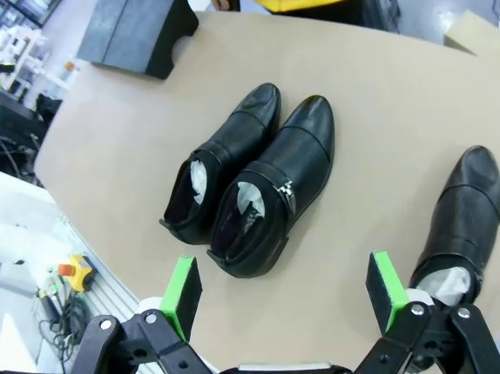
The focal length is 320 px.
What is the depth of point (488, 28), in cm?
104.9
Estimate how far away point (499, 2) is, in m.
1.18
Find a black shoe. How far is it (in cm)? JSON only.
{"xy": [465, 219], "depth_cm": 29.5}
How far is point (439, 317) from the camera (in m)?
0.09
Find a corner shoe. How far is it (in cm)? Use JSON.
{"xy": [272, 191], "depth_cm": 36.2}
